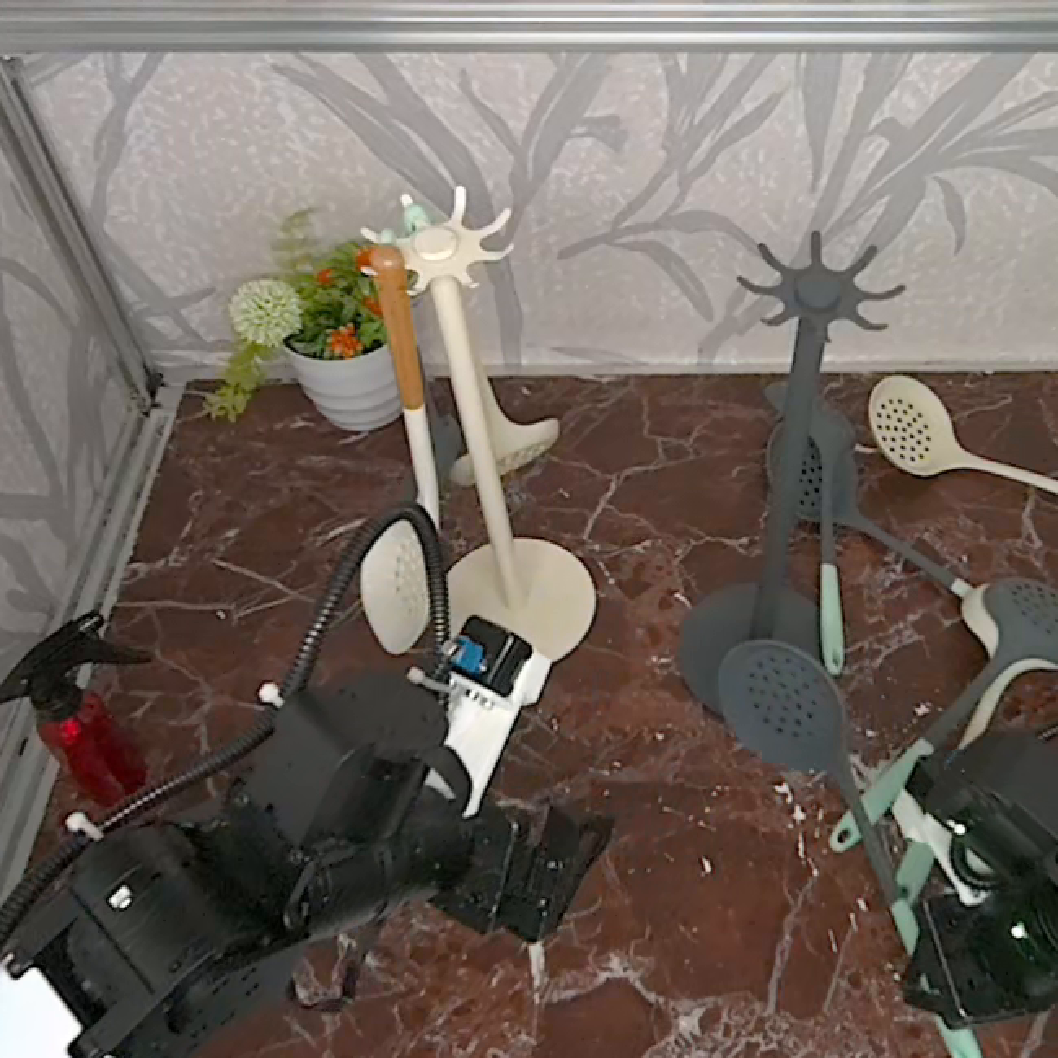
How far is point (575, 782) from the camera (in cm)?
95.0
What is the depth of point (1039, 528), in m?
1.110
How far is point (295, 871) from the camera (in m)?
0.488
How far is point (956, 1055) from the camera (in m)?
0.695
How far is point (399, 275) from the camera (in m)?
0.734
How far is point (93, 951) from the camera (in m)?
0.455
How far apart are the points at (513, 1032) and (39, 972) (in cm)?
44.6
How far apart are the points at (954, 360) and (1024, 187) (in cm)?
21.8
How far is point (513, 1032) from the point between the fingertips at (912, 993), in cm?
28.2
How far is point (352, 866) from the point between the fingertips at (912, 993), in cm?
38.2
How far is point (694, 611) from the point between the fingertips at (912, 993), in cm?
39.3
